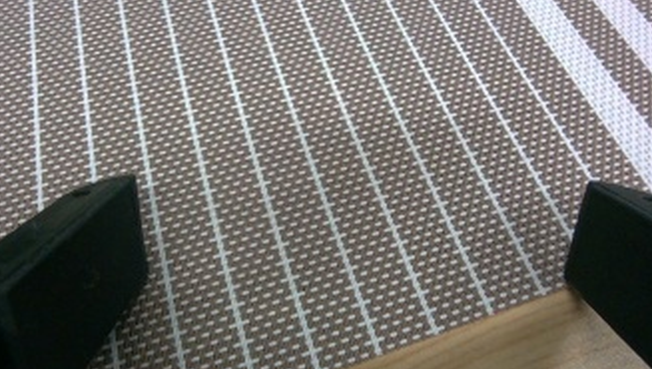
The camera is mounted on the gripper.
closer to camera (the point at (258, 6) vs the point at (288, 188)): the point at (288, 188)
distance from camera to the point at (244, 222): 10.0 centimeters
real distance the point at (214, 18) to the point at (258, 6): 1.4 centimeters
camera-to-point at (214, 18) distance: 12.6 centimeters
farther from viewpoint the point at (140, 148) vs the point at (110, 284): the point at (140, 148)
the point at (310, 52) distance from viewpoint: 12.1 centimeters
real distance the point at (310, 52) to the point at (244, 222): 5.2 centimeters
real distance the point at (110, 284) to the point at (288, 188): 4.4 centimeters
